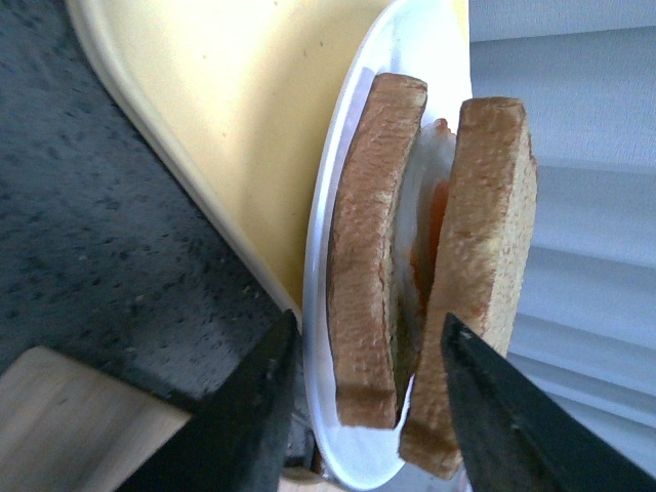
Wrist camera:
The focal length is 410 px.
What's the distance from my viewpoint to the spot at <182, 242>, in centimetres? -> 10.7 cm
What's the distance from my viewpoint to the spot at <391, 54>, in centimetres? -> 14.0 cm
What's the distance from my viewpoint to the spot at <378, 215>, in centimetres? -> 11.2 cm
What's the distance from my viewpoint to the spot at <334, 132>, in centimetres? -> 11.0 cm
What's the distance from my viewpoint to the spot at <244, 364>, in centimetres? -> 8.0 cm
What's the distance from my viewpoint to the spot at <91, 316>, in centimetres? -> 8.9 cm
